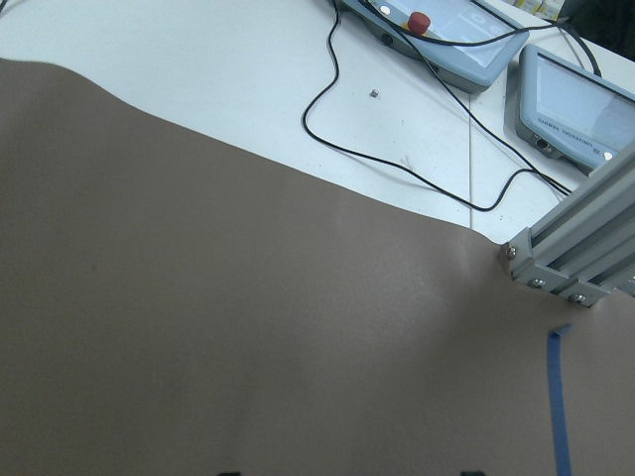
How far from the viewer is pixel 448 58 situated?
62.6cm

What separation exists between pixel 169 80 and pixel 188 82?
0.019 metres

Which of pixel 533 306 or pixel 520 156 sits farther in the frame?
pixel 520 156

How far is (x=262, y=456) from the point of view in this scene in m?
0.217

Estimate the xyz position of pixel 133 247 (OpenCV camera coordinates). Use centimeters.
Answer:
(-10.1, 0.4, 25.3)

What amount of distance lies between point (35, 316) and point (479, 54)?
648mm

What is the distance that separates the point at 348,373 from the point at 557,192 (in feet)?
1.517

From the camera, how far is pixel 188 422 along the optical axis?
0.214 metres

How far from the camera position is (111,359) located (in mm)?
219

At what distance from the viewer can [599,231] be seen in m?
0.277

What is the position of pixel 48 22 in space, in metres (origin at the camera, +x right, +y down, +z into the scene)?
(-0.284, -0.231, 0.483)

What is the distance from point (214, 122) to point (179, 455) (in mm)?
347

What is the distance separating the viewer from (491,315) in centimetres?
30.4

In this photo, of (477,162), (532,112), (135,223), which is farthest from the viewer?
(532,112)

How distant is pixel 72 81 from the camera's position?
0.301m

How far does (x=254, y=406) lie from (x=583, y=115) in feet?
2.178

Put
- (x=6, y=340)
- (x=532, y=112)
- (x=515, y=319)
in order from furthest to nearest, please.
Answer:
(x=532, y=112) > (x=515, y=319) > (x=6, y=340)

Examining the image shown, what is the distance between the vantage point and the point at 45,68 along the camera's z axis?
11.78 inches

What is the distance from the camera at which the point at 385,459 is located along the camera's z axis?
233 millimetres

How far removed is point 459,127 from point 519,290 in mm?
334

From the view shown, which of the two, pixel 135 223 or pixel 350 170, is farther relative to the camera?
pixel 350 170

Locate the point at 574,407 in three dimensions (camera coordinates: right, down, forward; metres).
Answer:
(0.160, 0.104, 0.286)
